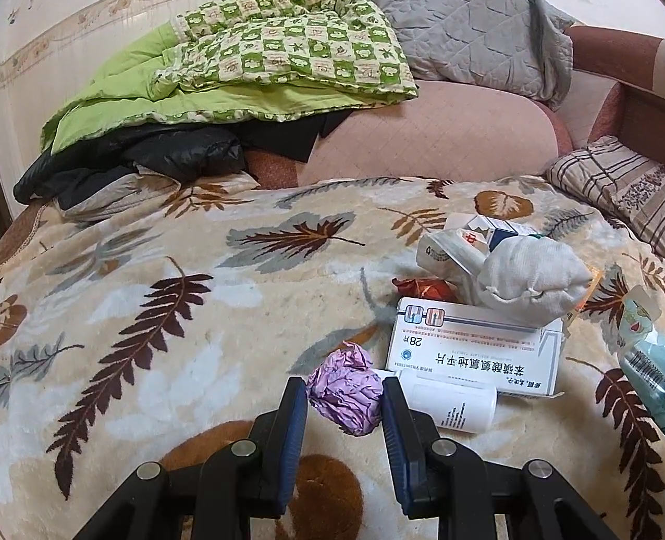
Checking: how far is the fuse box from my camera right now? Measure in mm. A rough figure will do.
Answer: I don't see any fuse box in this image.
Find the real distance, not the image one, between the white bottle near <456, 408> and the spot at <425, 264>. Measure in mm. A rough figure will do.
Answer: 131 mm.
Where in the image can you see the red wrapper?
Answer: <425, 288>
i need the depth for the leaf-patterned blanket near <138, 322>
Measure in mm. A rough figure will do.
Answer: 230 mm.
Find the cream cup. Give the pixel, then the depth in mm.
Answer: I can't see the cream cup here.
